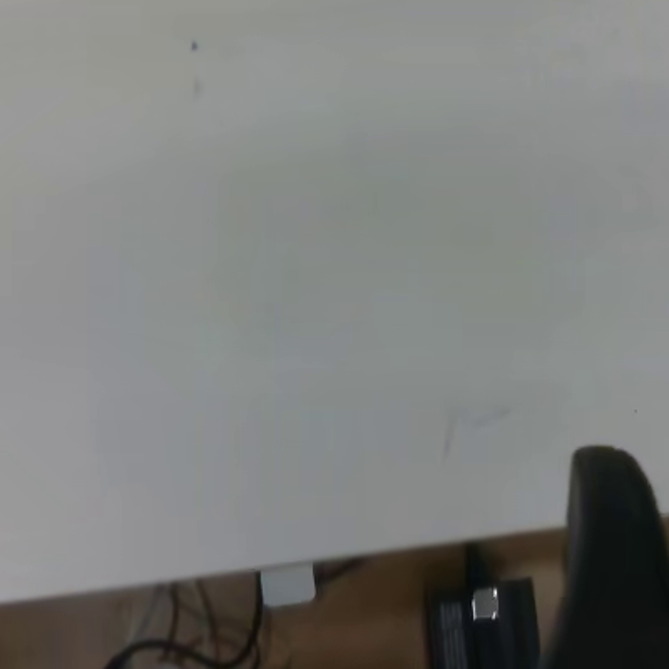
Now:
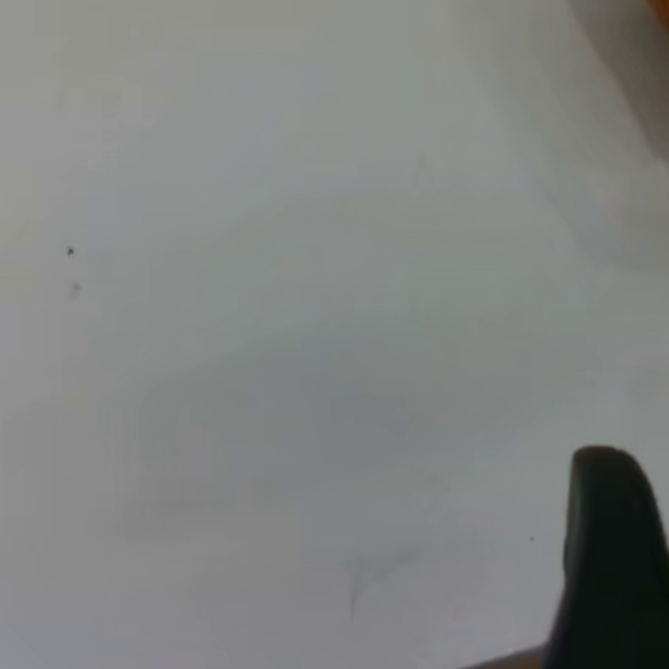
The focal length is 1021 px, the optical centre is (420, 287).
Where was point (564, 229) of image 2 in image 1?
out of view
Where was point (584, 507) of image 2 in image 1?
on the gripper
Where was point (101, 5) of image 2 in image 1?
out of view
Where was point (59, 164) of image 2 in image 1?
out of view
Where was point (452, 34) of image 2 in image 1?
out of view
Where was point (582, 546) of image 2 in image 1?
on the gripper
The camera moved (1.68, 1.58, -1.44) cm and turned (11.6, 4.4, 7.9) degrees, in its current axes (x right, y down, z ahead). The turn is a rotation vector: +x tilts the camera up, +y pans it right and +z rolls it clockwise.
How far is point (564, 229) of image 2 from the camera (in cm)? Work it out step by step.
In image 1: out of view, so can't triangulate
Depth ≈ 44.5 cm
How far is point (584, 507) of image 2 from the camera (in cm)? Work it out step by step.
In image 1: it moves with the camera, so can't triangulate
Depth ≈ 10.9 cm
